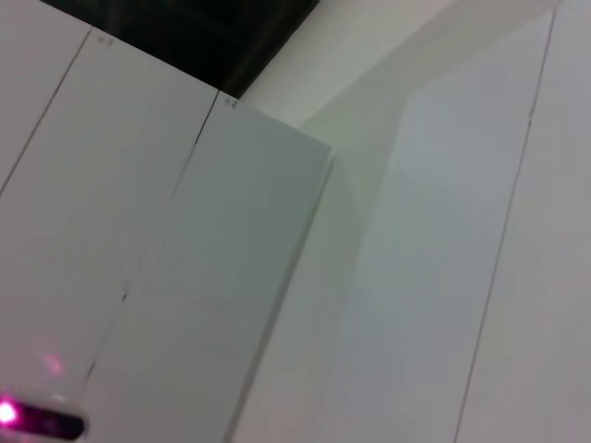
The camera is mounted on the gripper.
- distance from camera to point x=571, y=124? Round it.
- 61 centimetres
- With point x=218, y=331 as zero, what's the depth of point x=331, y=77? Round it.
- 34 centimetres
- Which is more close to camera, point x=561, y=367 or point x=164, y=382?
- point x=561, y=367
